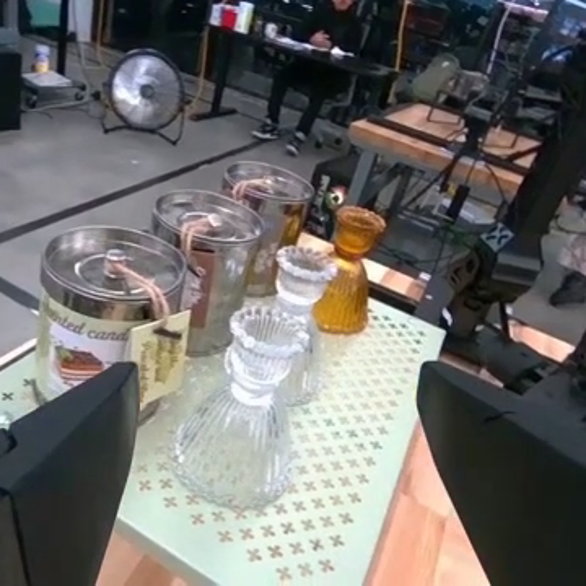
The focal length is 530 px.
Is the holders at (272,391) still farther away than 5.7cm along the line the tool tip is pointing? Yes
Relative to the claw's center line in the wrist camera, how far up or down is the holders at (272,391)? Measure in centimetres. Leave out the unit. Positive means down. 7.5
